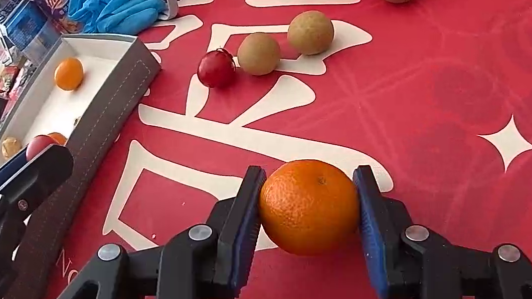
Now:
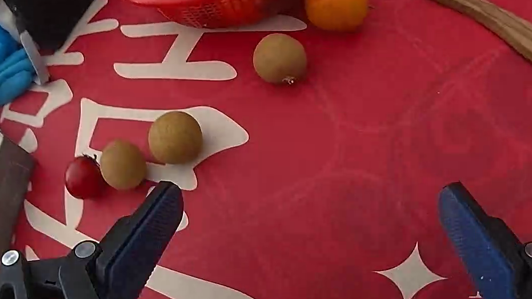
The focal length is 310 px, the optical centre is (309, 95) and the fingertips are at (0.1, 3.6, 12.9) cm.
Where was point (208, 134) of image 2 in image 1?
[337, 35]
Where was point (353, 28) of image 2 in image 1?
out of view
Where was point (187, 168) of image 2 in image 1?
[317, 59]
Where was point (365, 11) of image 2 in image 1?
out of view
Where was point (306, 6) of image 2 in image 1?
out of view
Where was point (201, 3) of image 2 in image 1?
out of view
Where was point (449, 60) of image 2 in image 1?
out of view
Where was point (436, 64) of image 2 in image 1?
out of view
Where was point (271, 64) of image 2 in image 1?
out of view
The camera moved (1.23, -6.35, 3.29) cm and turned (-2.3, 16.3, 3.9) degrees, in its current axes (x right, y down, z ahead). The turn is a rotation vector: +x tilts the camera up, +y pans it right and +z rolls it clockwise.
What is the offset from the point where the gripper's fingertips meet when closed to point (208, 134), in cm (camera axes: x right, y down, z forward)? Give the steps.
Match in image 1: (337, 35)
Lens distortion: small
Without the rotation = (337, 35) rotated by (2.3, -16.3, -3.9) degrees = (243, 22)
Parallax in y = 22 − 134 = -112 px
Pixels from centre = 22 − 95 = -73 px
Depth = (focal length × move down − pixels from centre × move ahead) ÷ parallax = (310 × (-6.35) − (-73) × 3.29) ÷ (-112) = (-1968.5 − (-240.17)) ÷ (-112) = -1728.33 ÷ (-112) = 15.4 cm
Right of the camera ≈ -5.2 cm
Down from the camera ≈ 2.0 cm
Offset = (right, down, depth) − fingertips = (-5.2, 2.0, 15.4) − (0.1, 3.6, 12.9) = (-5.3, -1.6, 2.5) cm
Is that point where the fingertips would close? no
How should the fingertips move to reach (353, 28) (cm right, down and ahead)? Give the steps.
Match in image 1: out of view, so can't triangulate
Estimated depth ≈ 17.2 cm
Right of the camera = (x − centre x) × depth ÷ focal length = (353 − 309) × 17.2 ÷ 310 = 2.4 cm
Down from the camera = (y − centre y) × depth ÷ focal length = (28 − 95) × 17.2 ÷ 310 = -3.7 cm
Offset = (right, down, depth) − fingertips = (2.4, -3.7, 17.2) − (0.1, 3.6, 12.9) = (2.3, -7.3, 4.3) cm
Is that point where the fingertips would close? no
